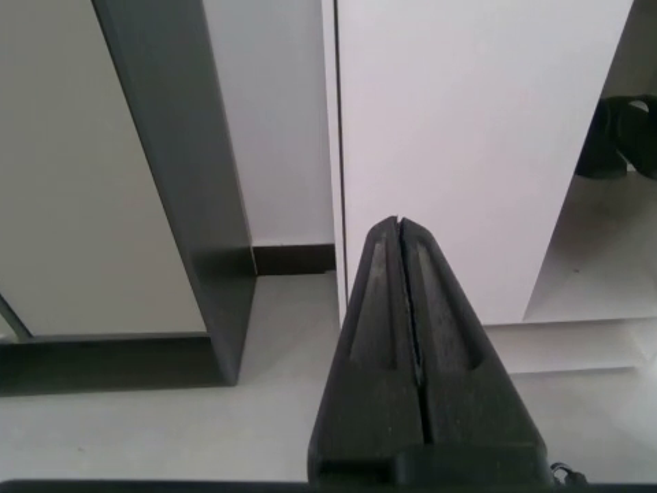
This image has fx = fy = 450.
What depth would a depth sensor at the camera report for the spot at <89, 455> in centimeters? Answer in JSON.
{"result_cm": 68.1}
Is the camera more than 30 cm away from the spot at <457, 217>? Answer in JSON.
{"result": true}
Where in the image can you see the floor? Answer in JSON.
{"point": [268, 410]}
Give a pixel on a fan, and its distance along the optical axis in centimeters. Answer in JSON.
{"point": null, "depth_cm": null}
